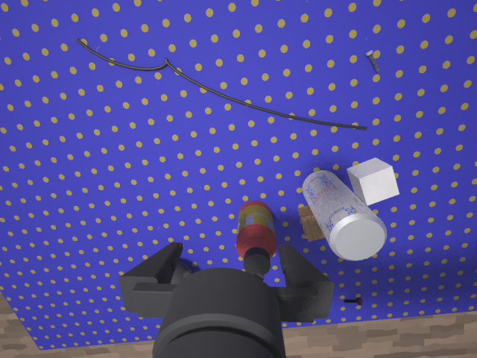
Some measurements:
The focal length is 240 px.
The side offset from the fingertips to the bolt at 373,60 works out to 16.0 cm right.
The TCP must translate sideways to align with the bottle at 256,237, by 2.3 cm right.
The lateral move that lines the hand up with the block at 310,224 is 10.2 cm right.
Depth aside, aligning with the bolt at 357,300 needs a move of 20.6 cm right and 24.1 cm down.
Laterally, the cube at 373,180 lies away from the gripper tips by 17.0 cm right.
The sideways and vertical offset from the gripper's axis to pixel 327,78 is 11.1 cm right and 11.3 cm up.
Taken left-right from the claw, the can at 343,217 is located 10.1 cm right.
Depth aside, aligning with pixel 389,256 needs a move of 24.4 cm right and 15.3 cm down.
